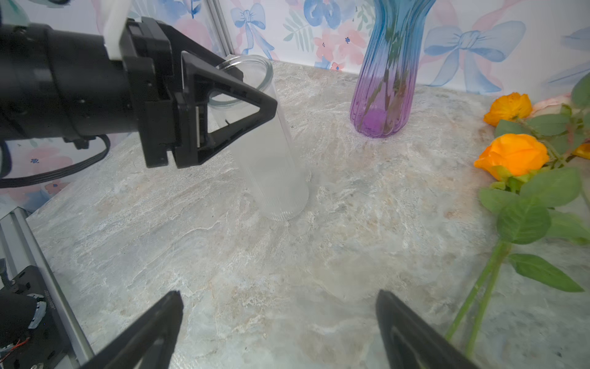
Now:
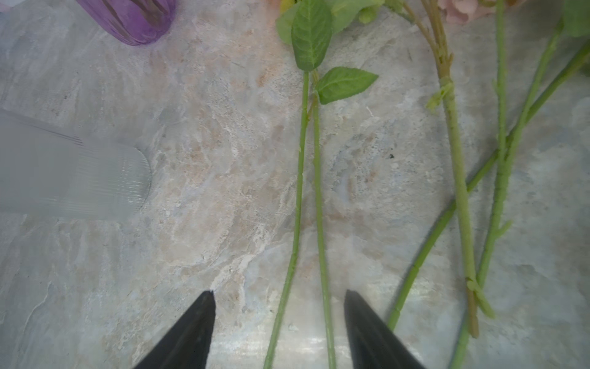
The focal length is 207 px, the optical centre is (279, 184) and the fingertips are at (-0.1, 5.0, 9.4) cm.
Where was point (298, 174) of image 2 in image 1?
[464, 302]
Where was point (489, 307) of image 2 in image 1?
out of view
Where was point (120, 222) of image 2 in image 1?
[290, 223]
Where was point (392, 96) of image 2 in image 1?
[573, 308]
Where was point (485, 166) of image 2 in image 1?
out of view
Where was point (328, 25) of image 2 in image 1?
[545, 227]
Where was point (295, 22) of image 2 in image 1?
[510, 205]
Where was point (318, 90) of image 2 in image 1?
[515, 260]
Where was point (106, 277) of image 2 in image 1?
[260, 250]
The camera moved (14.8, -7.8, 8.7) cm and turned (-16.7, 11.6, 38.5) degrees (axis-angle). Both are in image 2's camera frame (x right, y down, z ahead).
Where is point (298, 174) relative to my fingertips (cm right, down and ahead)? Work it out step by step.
In image 1: (464, 302)
Lens distortion: small
Without the rotation = (464, 302) rotated by (16.7, -11.6, -38.5) degrees = (406, 125)
Shift in x = 406 − 298 = 108 px
Pixels from centre = 406 − 279 = 127 px
Depth = (focal length × move right − pixels from centre × move ahead) / shift = (207 × 14.8 − 127 × 8.7) / 108 = (3063.6 − 1104.9) / 108 = 1958.7 / 108 = 18.1 cm
Right of the camera = (x − centre x) × depth / focal length = (298 − 279) × 18.1 / 207 = 1.7 cm
Down from the camera = (y − centre y) × depth / focal length = (174 − 184) × 18.1 / 207 = -0.9 cm
Offset = (right, down, depth) − fingertips = (1.7, -0.9, 18.1) − (-0.1, 5.0, 9.4) = (1.8, -5.9, 8.7) cm
If I closed now, would that point be between the fingertips? no
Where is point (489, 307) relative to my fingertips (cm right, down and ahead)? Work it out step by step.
In image 1: out of view, so can't triangulate
Depth by eye ≈ 14.3 cm
Right of the camera ≈ 14.6 cm
Down from the camera ≈ 7.9 cm
Offset = (right, down, depth) − fingertips = (14.6, 7.9, 14.3) − (-0.1, 5.0, 9.4) = (14.7, 2.9, 4.9) cm
If I closed now, would that point be between the fingertips? no
